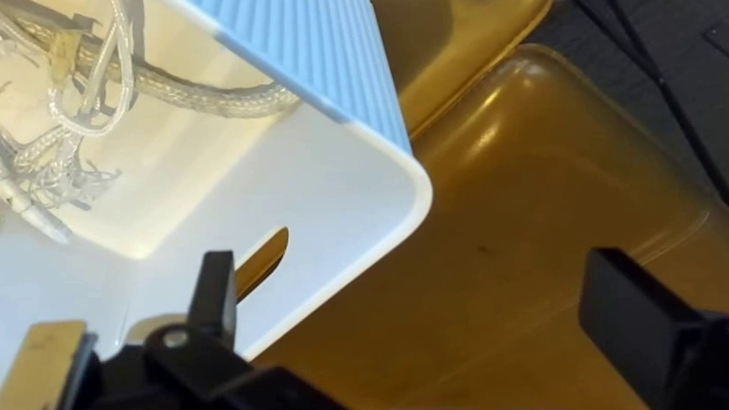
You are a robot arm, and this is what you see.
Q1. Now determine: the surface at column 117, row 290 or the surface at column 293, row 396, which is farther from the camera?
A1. surface at column 117, row 290

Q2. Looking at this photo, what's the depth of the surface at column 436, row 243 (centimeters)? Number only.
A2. 46.7

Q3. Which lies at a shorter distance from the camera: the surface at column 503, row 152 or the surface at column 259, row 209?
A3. surface at column 259, row 209

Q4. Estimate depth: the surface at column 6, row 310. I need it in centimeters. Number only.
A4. 37.7

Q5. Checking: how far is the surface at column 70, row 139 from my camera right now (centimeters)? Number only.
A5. 38.6

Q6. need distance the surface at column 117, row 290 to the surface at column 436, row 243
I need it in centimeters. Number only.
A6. 22.9

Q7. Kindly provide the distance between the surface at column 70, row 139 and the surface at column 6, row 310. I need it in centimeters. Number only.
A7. 11.4

